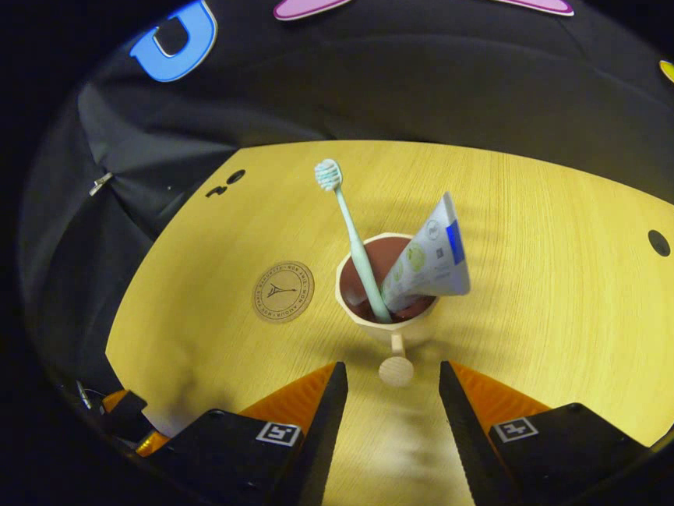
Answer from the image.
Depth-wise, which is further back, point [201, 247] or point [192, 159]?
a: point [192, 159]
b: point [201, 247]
a
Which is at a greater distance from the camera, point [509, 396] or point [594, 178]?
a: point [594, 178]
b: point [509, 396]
a
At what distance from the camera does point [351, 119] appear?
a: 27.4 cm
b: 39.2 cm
b
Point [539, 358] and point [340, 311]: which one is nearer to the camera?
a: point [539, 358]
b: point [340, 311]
a
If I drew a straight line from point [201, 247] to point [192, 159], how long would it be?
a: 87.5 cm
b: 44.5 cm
b
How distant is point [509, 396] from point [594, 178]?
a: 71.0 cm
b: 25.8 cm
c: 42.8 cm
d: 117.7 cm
c
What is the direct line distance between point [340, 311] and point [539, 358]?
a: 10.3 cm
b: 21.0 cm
b
